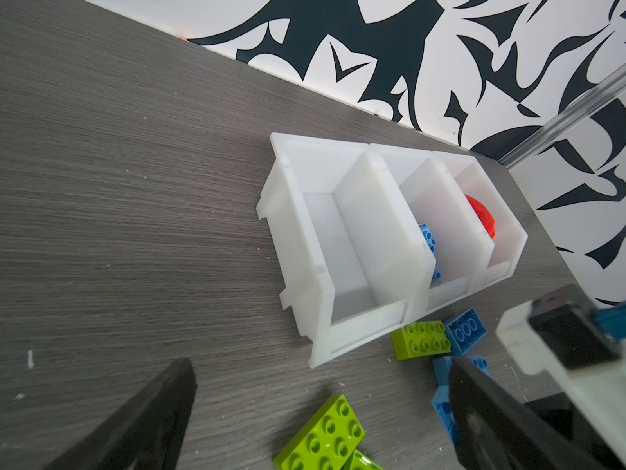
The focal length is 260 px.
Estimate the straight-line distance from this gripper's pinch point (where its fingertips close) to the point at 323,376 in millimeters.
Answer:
154

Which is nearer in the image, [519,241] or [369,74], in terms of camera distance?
[519,241]

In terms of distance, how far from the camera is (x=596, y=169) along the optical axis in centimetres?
59.7

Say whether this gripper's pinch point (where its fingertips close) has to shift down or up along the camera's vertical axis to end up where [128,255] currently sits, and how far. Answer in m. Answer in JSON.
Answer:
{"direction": "up", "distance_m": 0.033}

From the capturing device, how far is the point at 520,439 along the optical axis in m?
0.06

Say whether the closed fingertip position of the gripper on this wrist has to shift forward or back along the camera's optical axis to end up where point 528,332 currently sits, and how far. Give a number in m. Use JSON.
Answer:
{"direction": "forward", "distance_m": 0.052}

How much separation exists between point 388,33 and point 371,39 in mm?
29

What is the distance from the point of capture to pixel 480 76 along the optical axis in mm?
530

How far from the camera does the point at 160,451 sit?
3.23 inches

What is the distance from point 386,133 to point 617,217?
0.55 m

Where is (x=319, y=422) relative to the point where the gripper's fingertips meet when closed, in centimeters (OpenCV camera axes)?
(0.4, 8.2, 10.3)

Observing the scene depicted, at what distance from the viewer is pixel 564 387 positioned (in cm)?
14.4

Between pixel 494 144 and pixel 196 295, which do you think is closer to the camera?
pixel 196 295

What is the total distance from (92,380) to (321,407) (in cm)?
16.0

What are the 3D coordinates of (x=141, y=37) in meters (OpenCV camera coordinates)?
(-0.218, -0.234, 0.327)

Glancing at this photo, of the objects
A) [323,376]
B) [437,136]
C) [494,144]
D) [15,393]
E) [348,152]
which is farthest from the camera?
[494,144]

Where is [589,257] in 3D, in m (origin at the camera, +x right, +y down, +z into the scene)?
(0.647, 0.049, 0.600)

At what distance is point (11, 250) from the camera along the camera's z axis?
0.597 feet

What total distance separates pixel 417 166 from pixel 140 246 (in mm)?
327

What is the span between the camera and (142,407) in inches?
2.82

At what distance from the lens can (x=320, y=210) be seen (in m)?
0.32

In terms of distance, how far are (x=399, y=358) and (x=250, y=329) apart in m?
0.15

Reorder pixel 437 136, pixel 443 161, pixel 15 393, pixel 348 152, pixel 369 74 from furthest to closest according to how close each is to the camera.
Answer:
pixel 437 136 → pixel 369 74 → pixel 443 161 → pixel 348 152 → pixel 15 393

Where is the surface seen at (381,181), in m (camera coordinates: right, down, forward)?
(0.072, -0.052, 0.269)

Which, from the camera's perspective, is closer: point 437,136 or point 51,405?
point 51,405

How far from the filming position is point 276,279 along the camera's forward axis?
256 millimetres

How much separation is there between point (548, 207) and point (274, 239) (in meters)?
0.78
